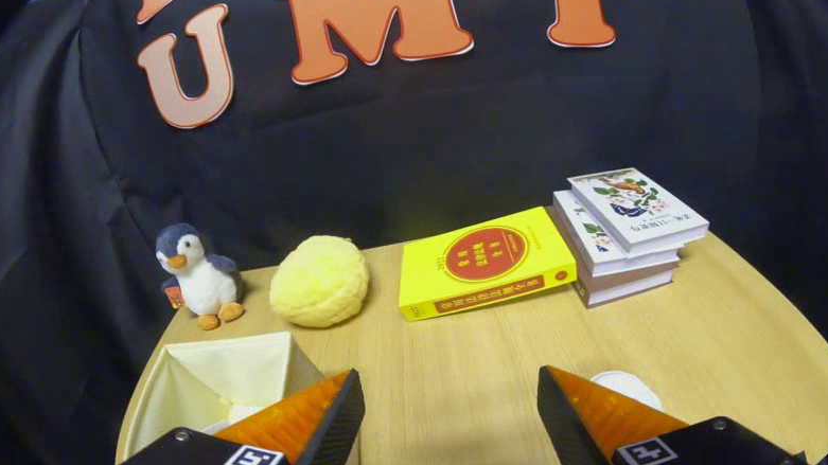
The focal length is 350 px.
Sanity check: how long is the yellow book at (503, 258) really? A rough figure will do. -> roughly 26 cm
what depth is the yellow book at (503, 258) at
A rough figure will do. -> roughly 50 cm
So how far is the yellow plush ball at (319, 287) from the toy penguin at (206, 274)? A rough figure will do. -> roughly 26 cm
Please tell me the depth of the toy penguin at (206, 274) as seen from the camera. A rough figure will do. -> roughly 52 cm
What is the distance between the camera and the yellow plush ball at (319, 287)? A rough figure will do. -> roughly 47 cm
